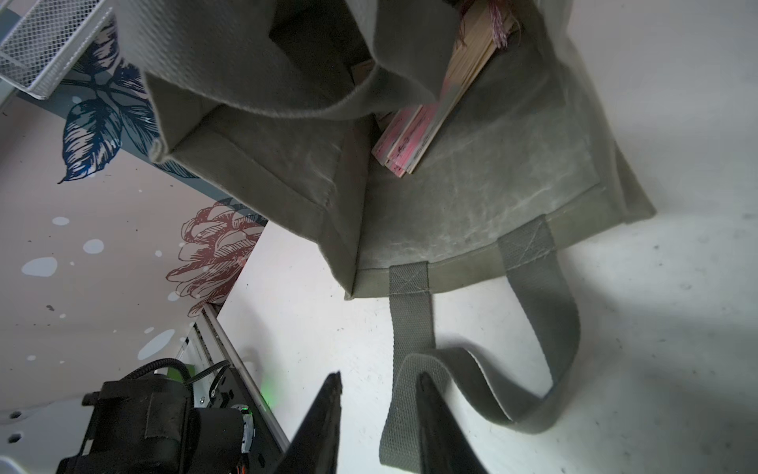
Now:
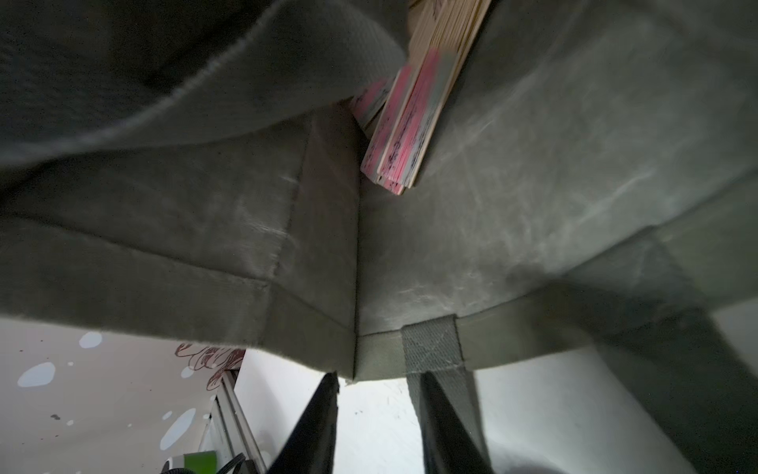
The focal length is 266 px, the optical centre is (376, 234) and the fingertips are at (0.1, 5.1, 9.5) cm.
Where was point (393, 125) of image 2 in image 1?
[405, 124]
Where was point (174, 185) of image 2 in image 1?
[278, 134]
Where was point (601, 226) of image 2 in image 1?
[523, 212]
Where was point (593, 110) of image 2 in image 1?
[533, 148]
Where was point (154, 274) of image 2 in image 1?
[270, 184]
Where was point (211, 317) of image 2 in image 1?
[295, 217]
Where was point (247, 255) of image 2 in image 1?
[311, 189]
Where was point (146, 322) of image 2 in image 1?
[266, 208]
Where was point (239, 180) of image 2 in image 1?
[309, 140]
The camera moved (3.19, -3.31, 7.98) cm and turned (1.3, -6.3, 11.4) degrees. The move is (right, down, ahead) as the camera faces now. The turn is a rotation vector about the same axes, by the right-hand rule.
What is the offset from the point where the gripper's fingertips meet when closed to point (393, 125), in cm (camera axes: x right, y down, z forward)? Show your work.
In image 1: (405, 124)
Lens distortion: small, but non-square pixels can throw off triangulation
Estimated depth: about 24.9 cm
Right of the camera: about 1.5 cm
Down from the camera: about -9.6 cm
Offset = (right, down, depth) - fingertips = (1.5, -9.6, 24.9) - (0.1, 5.1, 9.5) = (1.4, -14.7, 15.4) cm
Between the fingers? no
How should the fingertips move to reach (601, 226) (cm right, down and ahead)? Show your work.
In image 1: (523, 212)
Lens distortion: small
With the camera's turn undone = (523, 212) rotated by (-1.3, 6.3, -11.4) degrees = (556, 183)
Disparity in x = 556 - 601 = -45 px
Pixels from centre = 556 - 376 = 180 px
Depth = (focal length * move right - pixels from centre * move ahead) / disparity = (266 * 3.19 - 180 * 7.98) / (-45) = (848.54 - 1436.4) / (-45) = -587.86 / (-45) = 13.1 cm
Right of the camera = (x - centre x) * depth / focal length = (601 - 376) * 13.1 / 266 = 11.1 cm
Down from the camera = (y - centre y) * depth / focal length = (226 - 234) * 13.1 / 266 = -0.4 cm
Offset = (right, down, depth) - fingertips = (11.1, -0.4, 13.1) - (0.1, 5.1, 9.5) = (11.0, -5.5, 3.6) cm
Between the fingers? no
